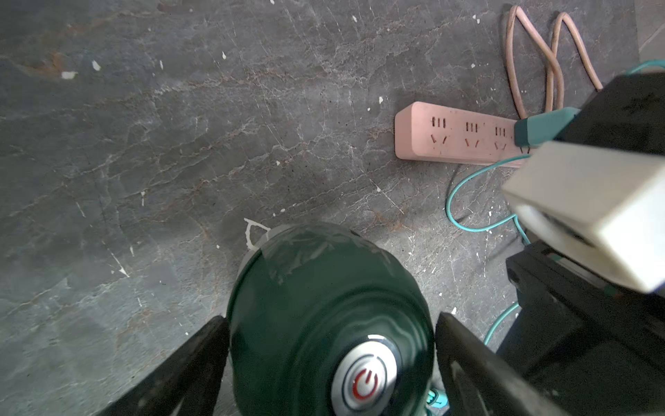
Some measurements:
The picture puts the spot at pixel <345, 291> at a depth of 3.0 in.
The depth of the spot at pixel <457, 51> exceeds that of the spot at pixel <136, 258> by 4.3 in.
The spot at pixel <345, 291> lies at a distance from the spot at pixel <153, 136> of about 6.1 in.
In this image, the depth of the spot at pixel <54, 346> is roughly 5.2 in.
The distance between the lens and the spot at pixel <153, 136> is 5.9 in.
